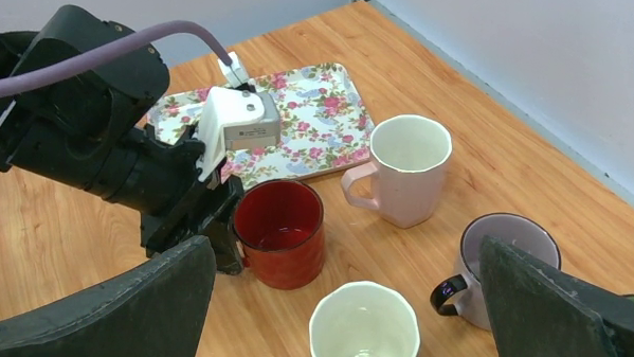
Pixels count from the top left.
Q: How far do I shift left or right to line up with the red mug at [276, 221] in millimeters?
A: left 75 mm
Q: If the hand keeps moving straight where it points, how far until the fingertips are level with the red mug at [276, 221] in millimeters?
A: about 220 mm
